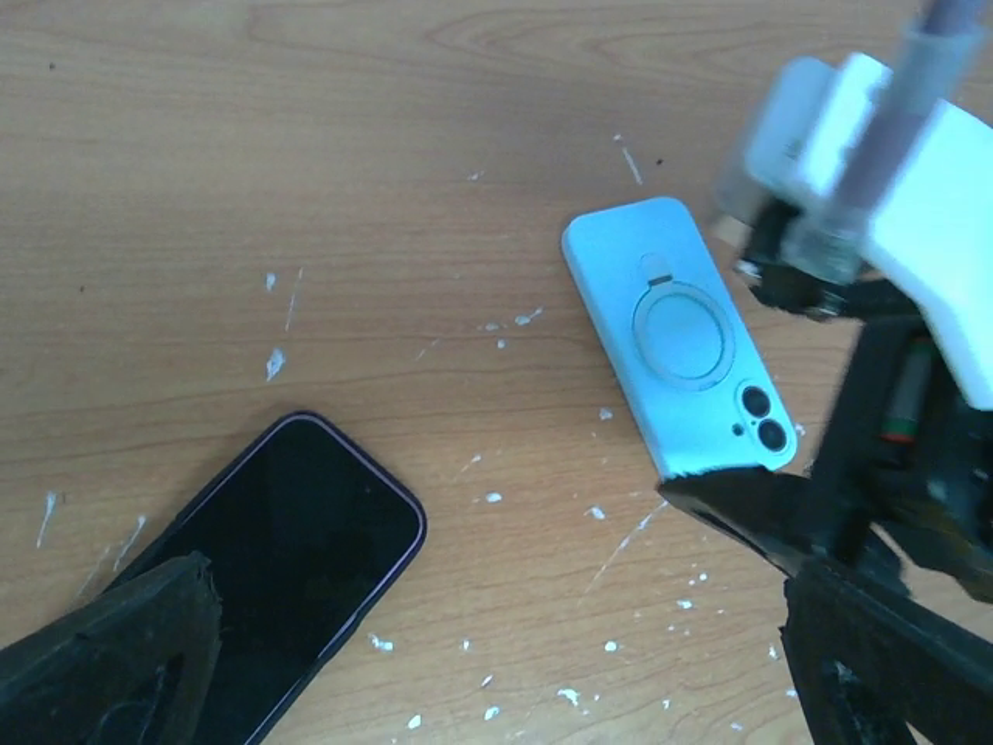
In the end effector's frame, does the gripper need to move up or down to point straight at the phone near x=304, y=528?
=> down
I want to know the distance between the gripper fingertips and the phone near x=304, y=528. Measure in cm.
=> 15.3 cm
